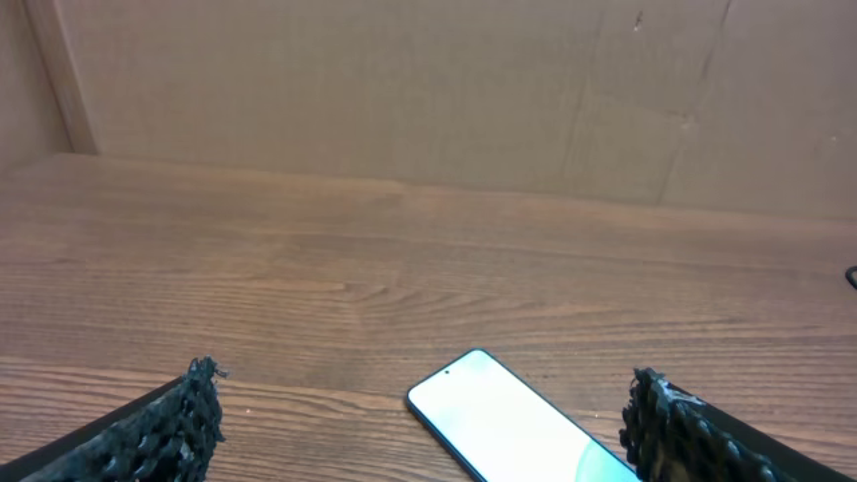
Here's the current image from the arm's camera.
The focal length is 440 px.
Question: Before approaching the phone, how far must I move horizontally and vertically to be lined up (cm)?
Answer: 5.2 cm right / 15.9 cm down

